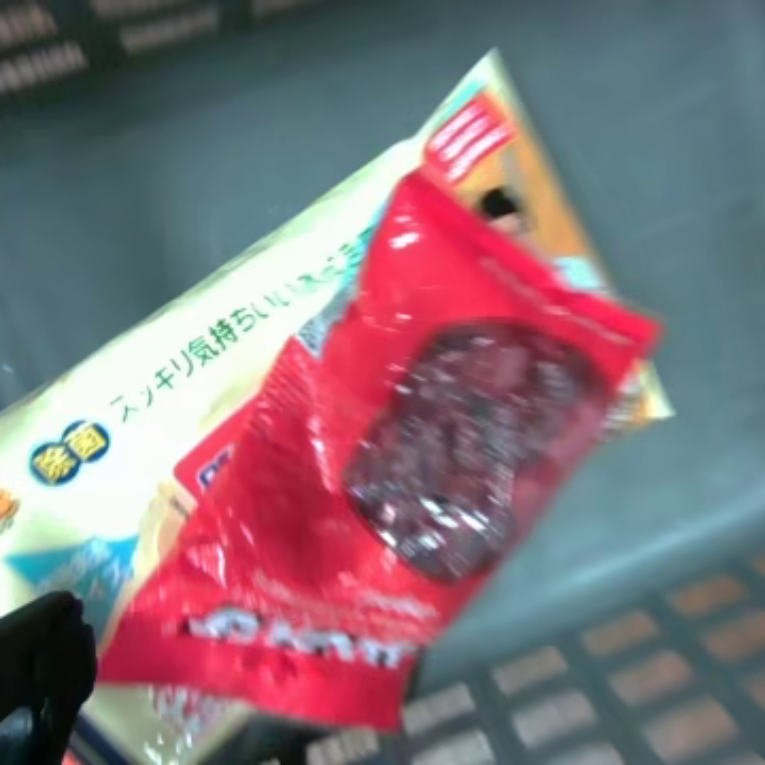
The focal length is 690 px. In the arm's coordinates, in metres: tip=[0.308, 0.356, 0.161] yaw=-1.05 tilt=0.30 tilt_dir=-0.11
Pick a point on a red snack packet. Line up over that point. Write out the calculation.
Red snack packet: at (438, 394)
Where the gripper would land: (370, 430)
Error right in the image ≈ 0.019 m
Error up in the image ≈ 0.010 m
Image right, in the arm's axes = (cos(yaw), sin(yaw)) = (cos(-1.05), sin(-1.05)) = (0.498, -0.867)
Image up, in the arm's axes = (-sin(yaw), cos(yaw)) = (0.867, 0.498)
Move = error right * image right + error up * image up = 0.019 * (0.498, -0.867) + 0.010 * (0.867, 0.498) = (0.018, -0.011) m
Goal = tip + move = (0.308, 0.356) + (0.018, -0.011) = (0.326, 0.345) m
Distance to move = sqrt(0.018^2 + (-0.011)^2) = 0.021 m
Lined up to begin with (within 0.02 m)? 0.021 >= 0.02, so no
